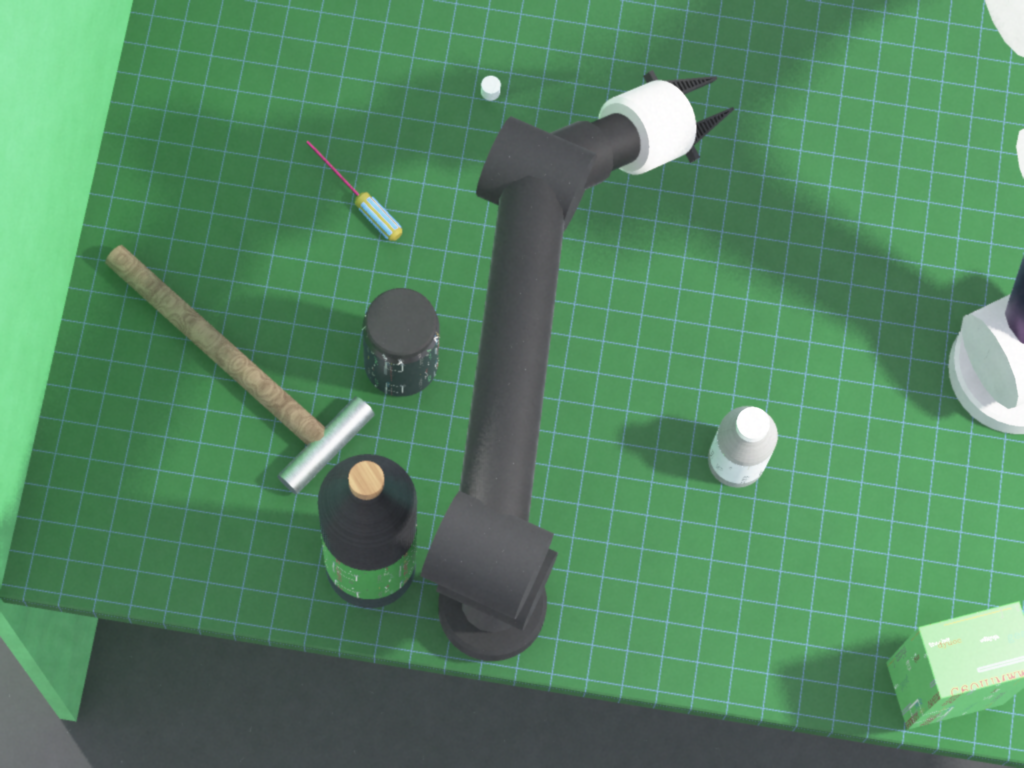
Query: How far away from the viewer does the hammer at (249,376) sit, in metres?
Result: 2.50 m
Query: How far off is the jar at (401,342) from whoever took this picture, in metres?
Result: 2.41 m
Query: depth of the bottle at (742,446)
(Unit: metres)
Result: 2.41 m
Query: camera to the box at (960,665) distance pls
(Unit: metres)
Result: 2.30 m
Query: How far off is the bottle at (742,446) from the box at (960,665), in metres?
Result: 0.29 m
